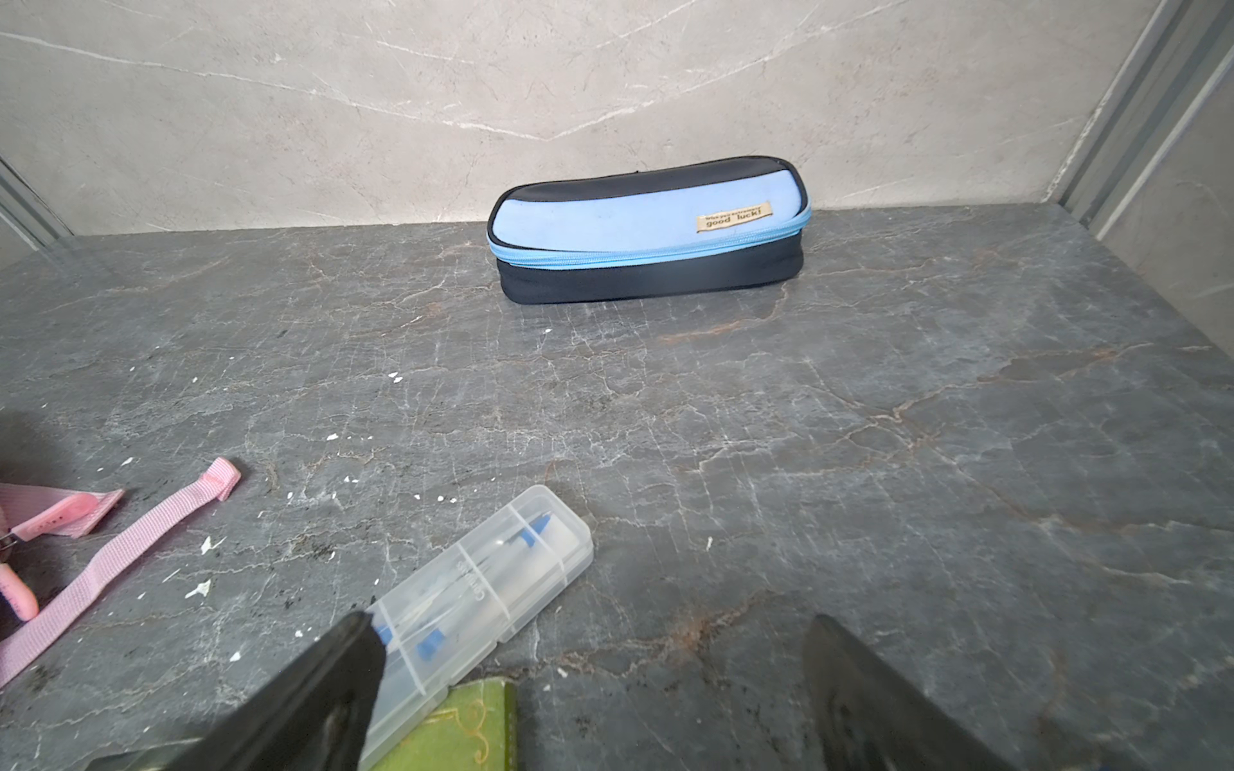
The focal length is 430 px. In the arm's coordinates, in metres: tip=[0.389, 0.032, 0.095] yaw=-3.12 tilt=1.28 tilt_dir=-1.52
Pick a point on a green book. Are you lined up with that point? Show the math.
Green book: at (464, 734)
Where the gripper would land if it went straight down: (613, 724)
Offset right in the picture ≈ -0.051 m
Offset up in the picture ≈ -0.003 m
Picture right, in the arm's axes = (cos(yaw), sin(yaw)) = (cos(-3.12), sin(-3.12)) = (-1.000, -0.022)
Picture up, in the arm's axes = (-sin(yaw), cos(yaw)) = (0.022, -1.000)
Move = offset right × picture right + offset up × picture up = -0.051 × (-1.000, -0.022) + (-0.003) × (0.022, -1.000) = (0.051, 0.004) m
Goal = tip + move = (0.389, 0.032) + (0.051, 0.004) = (0.440, 0.036) m
Length of the move = √(0.051² + 0.004²) = 0.051 m
Lined up (within 0.02 m)? 0.051 ≥ 0.02, so no
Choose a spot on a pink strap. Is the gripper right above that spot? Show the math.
Pink strap: at (126, 547)
Where the gripper would land if it went straight down: (613, 724)
Offset right in the picture ≈ -0.256 m
Offset up in the picture ≈ 0.081 m
Picture right, in the arm's axes = (cos(yaw), sin(yaw)) = (cos(-3.12), sin(-3.12)) = (-1.000, -0.022)
Picture up, in the arm's axes = (-sin(yaw), cos(yaw)) = (0.022, -1.000)
Move = offset right × picture right + offset up × picture up = -0.256 × (-1.000, -0.022) + 0.081 × (0.022, -1.000) = (0.258, -0.075) m
Goal = tip + move = (0.389, 0.032) + (0.258, -0.075) = (0.647, -0.043) m
Length of the move = √(0.258² + (-0.075)²) = 0.269 m
Lined up (within 0.02 m)? 0.269 ≥ 0.02, so no
